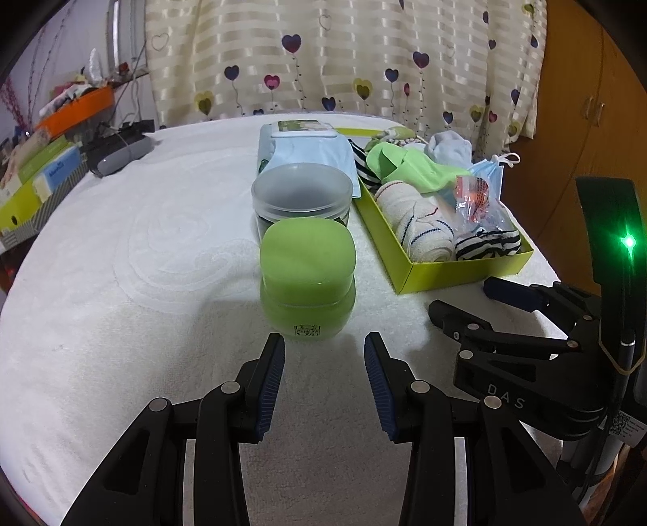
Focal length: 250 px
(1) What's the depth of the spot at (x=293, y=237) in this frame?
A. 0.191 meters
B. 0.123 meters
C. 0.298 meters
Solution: B.
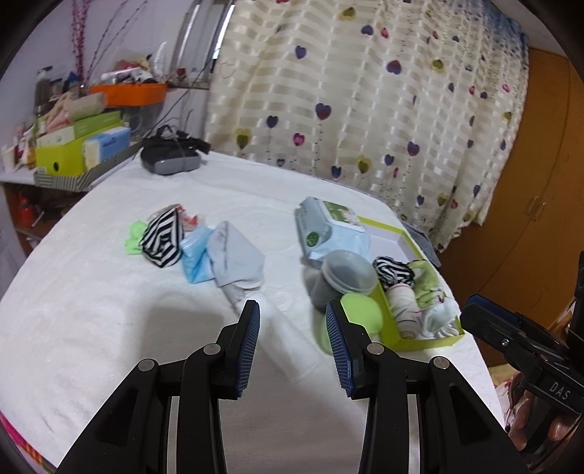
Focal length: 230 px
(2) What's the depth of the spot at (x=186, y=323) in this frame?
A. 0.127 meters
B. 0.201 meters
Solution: B.
